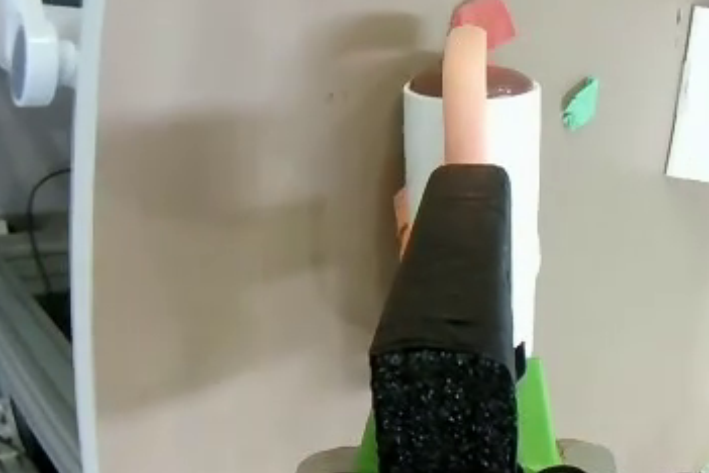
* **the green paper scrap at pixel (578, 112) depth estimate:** 33.2cm.
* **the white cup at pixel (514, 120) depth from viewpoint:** 21.3cm.
